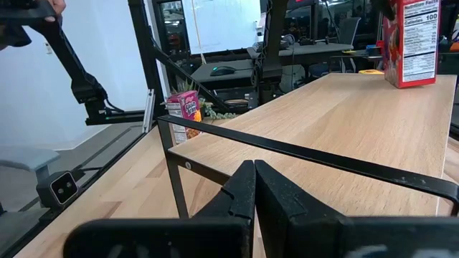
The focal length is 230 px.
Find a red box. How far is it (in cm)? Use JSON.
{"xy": [410, 32], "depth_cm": 31.0}
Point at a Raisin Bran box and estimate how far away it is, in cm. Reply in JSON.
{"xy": [182, 101], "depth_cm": 54.2}
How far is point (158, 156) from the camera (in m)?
0.541
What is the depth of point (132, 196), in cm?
40.9
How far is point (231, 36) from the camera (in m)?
2.827
